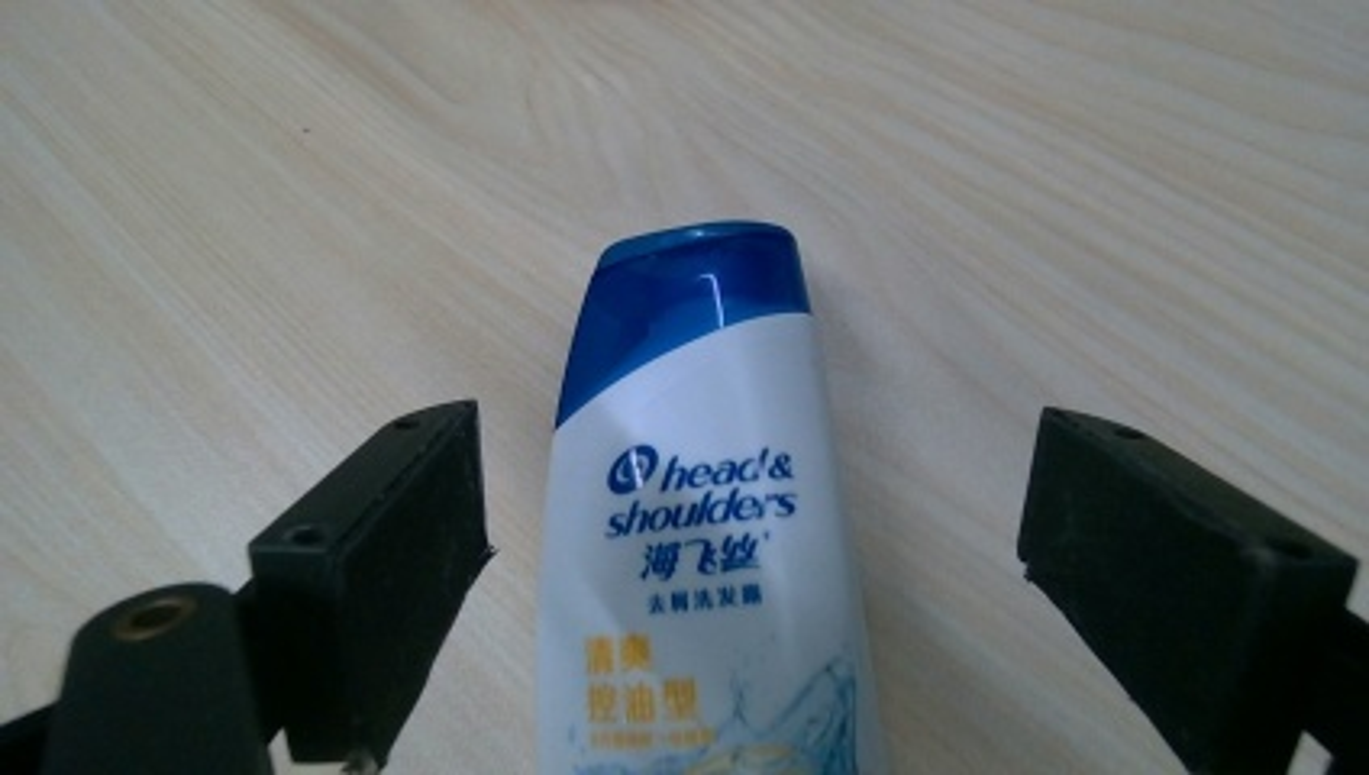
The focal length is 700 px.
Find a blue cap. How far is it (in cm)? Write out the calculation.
Pixel: (686, 282)
Endpoints: (572, 341), (792, 241)
Size in pixels = √((792 - 572)² + (341 - 241)²) = 242 px
True size ≈ 4.8 cm
Distance = focal length × true size / size in pixels = 700 × 4.8 / 242 = 13.9 cm
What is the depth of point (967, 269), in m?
0.165
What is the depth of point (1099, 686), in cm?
13.8
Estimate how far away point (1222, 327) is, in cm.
15.6
